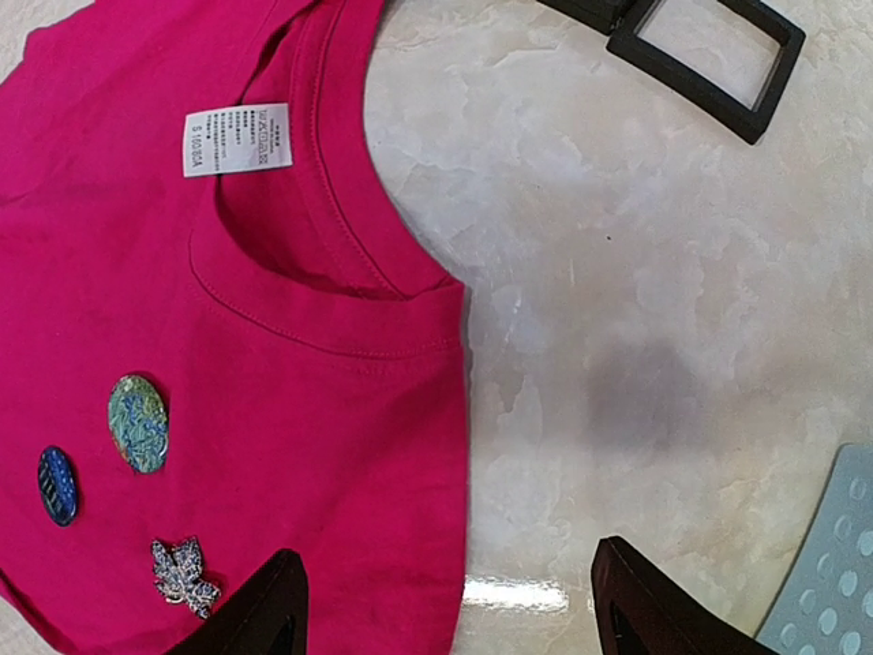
Counting only the direction the gripper points, the white care label is ahead of the jaw tips by 10.0 cm.
Right now, the oval badge at [138, 412] is 15.3 cm from the gripper tips.
To aim directly at the white care label, the end effector must shift, in its own camera frame, up.
